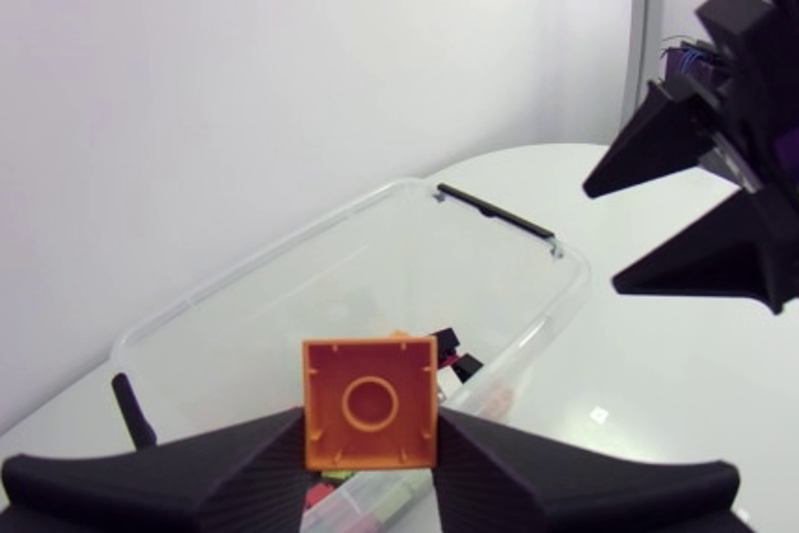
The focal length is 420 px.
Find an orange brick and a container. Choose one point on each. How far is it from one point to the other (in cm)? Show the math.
Orange brick: at (371, 396), depth ≈ 10.2 cm
Container: at (349, 220), depth ≈ 33.2 cm
Offset in the image plane ≈ 9.0 cm
Depth offset = 33.2 - 10.2 = 23.0 cm
Distance = √(offset in the image plane² + depth offset²) = √(9.0² + 23.0²) = 24.7 cm
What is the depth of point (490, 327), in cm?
35.4
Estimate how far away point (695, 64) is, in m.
0.824
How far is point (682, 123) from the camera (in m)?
0.167
